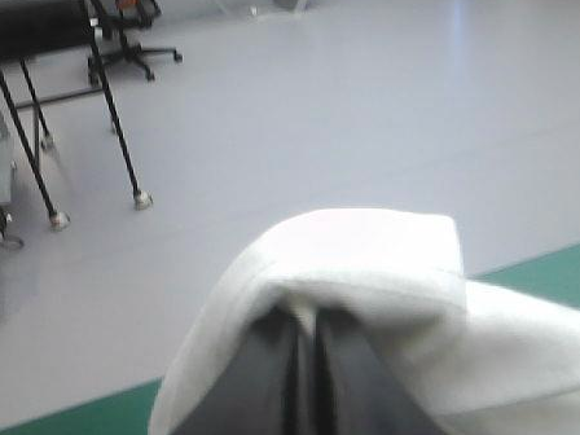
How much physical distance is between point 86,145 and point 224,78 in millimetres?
1027

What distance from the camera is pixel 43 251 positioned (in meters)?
2.710

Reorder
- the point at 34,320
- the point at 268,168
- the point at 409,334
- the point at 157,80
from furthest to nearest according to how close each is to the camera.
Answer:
the point at 157,80
the point at 268,168
the point at 34,320
the point at 409,334

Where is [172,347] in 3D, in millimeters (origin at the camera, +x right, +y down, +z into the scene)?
(-371, 411, 2074)

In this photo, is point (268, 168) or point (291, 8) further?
point (291, 8)

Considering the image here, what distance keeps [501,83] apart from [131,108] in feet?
7.157

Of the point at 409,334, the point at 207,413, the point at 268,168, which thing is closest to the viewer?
the point at 207,413

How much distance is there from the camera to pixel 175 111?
3.776 meters

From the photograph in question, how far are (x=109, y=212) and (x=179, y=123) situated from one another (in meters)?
0.887

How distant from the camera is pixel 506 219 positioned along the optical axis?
2.348 metres

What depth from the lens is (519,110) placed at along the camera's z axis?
3133 millimetres

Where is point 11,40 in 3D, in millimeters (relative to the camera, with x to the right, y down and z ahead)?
(-1094, -697, 2523)

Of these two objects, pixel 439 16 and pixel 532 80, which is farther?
pixel 439 16

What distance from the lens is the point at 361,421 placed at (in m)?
0.079

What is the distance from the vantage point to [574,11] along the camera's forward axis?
171.45 inches

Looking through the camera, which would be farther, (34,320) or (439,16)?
(439,16)

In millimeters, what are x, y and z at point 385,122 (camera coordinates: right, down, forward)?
(486, -487, 3235)

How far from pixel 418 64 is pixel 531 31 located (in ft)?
2.848

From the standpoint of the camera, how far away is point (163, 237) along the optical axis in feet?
8.704

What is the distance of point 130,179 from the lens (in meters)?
3.160

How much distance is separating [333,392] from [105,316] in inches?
90.25

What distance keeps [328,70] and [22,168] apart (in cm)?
187.0

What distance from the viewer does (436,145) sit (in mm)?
2929
